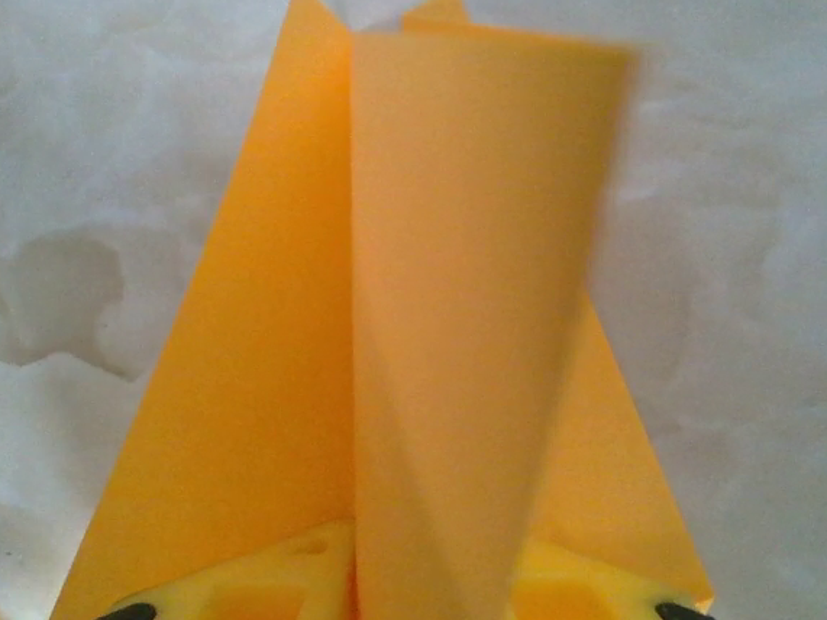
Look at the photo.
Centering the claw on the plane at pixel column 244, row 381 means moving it 2.4cm left and 2.9cm up.
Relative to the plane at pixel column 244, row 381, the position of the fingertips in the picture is lower.
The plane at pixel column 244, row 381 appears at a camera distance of 8.5cm.
